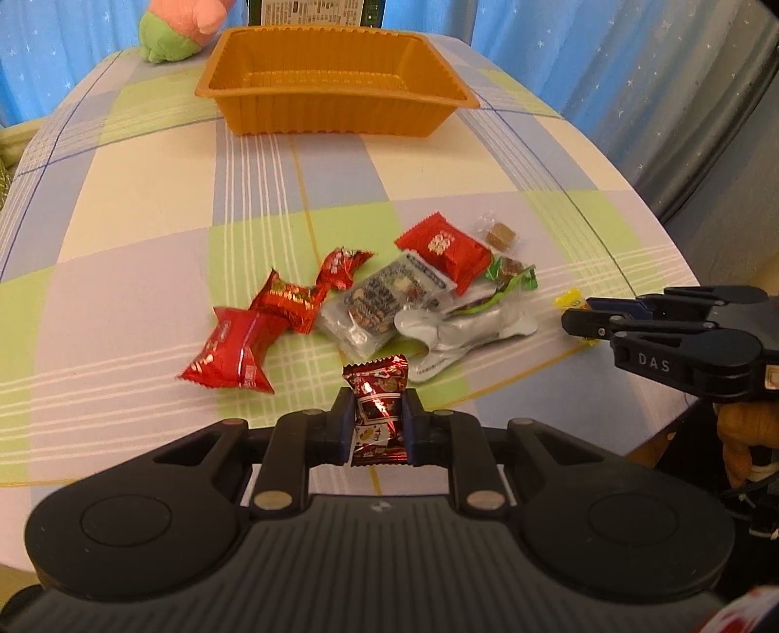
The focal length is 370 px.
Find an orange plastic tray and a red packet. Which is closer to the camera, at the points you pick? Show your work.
Orange plastic tray: pixel (268, 78), depth ≈ 38.1 cm
Red packet: pixel (442, 245), depth ≈ 24.8 cm
Compare the depths: 24.8 < 38.1
Answer: red packet
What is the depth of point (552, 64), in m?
0.72
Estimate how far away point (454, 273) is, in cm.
24.4
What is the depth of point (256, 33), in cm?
34.4
